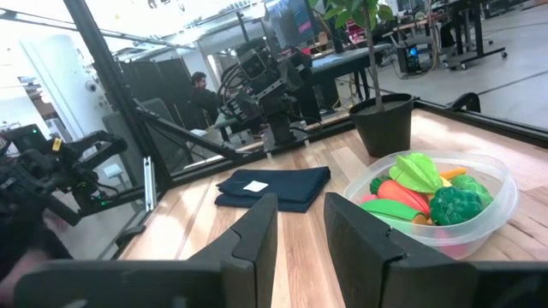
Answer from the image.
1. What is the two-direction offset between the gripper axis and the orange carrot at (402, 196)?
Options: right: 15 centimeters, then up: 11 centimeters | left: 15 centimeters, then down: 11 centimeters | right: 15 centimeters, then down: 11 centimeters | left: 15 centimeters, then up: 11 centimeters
right: 15 centimeters, then down: 11 centimeters
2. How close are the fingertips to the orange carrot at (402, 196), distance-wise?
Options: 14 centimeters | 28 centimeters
28 centimeters
